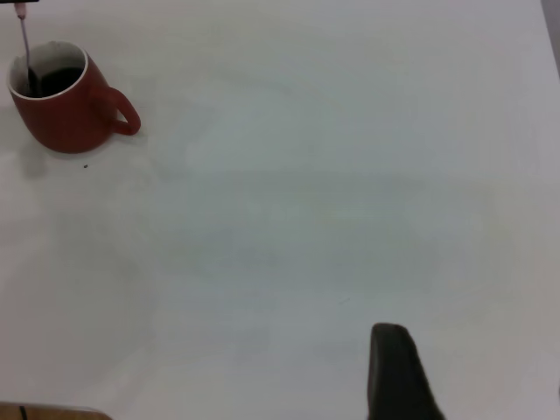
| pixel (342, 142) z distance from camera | 23 inches |
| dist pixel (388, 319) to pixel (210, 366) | 6 inches |
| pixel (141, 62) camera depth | 25 inches |
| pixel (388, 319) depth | 19 inches |
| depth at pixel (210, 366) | 18 inches |
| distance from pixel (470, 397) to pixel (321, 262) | 7 inches |
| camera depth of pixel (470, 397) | 18 inches |
